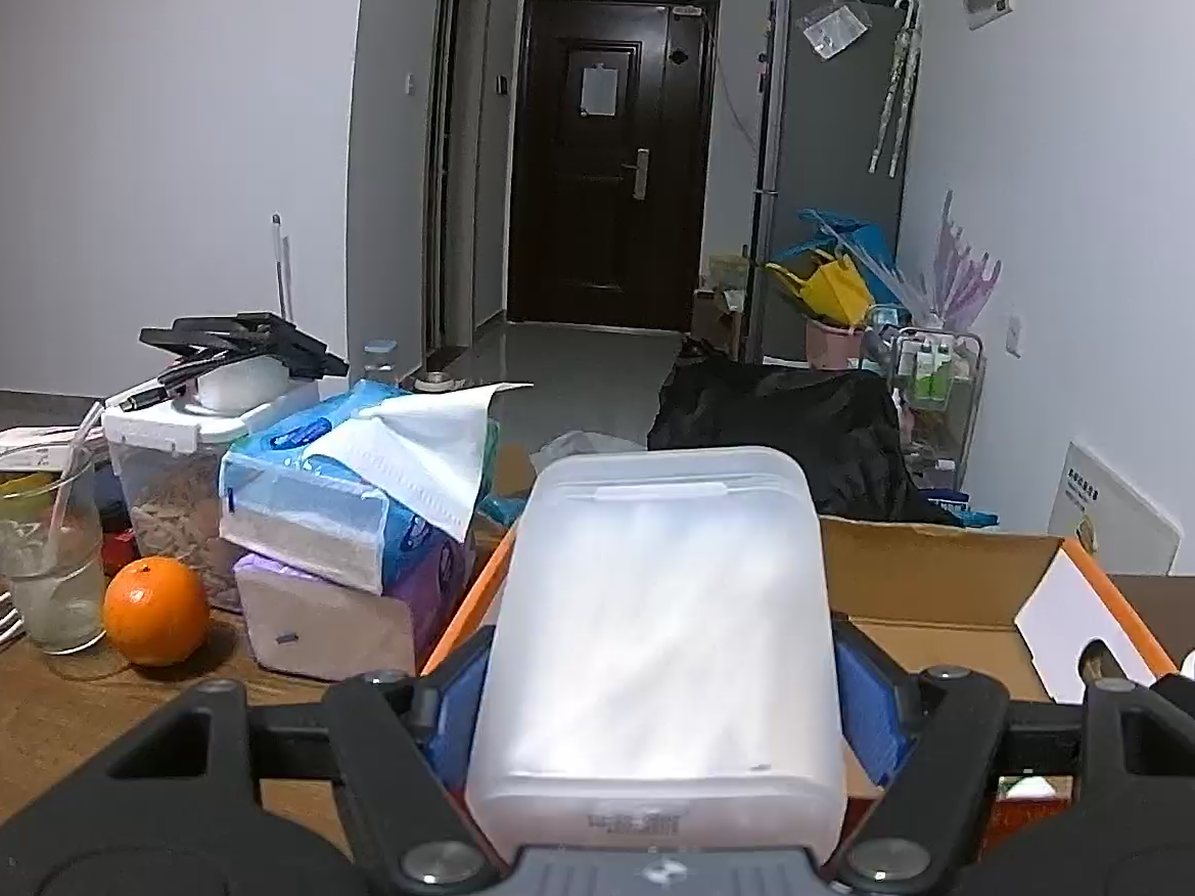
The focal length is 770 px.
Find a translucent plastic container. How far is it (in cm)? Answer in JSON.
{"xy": [658, 704], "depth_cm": 11.0}
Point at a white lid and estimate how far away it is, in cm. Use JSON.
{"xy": [175, 427], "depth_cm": 34.8}
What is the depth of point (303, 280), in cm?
240.1
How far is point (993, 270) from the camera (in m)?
1.842
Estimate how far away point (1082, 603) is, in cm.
38.2
